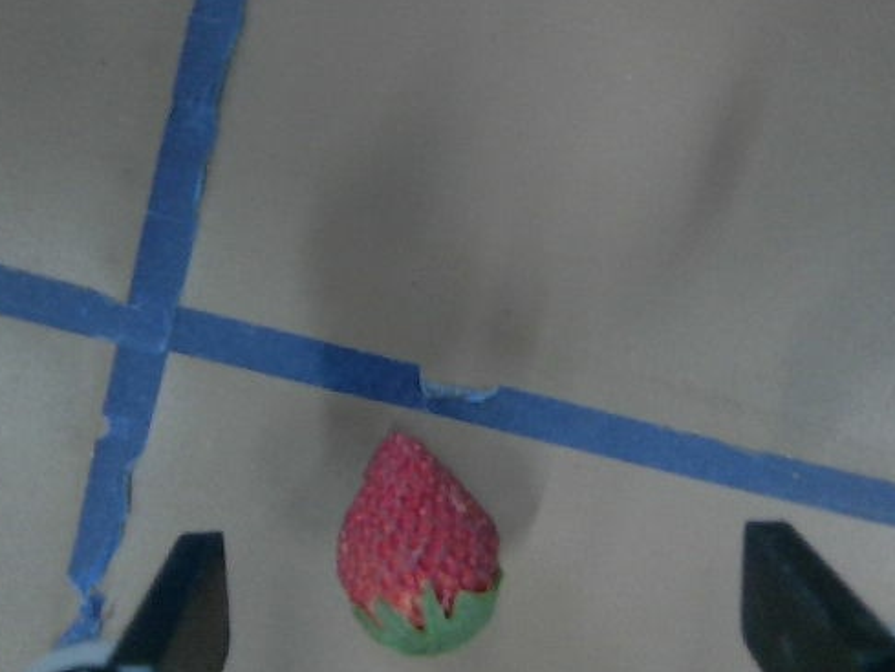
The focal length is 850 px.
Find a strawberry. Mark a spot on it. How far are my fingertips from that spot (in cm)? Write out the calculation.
Where the fingertips would meet: at (478, 547), depth ≈ 16.0 cm
Strawberry: at (418, 539), depth ≈ 15.3 cm
Ahead = object depth - fingertip depth = 15.3 - 16.0 = -0.7 cm
Right of the fingertips ≈ -1.2 cm
Down from the fingertips ≈ -0.4 cm
Distance = sqrt(ahead^2 + right^2 + down^2) = sqrt((-0.7)^2 + (-1.2)^2 + (-0.4)^2) = 1.4 cm
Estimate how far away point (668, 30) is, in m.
0.155
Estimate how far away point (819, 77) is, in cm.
15.8
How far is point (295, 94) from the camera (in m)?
0.155
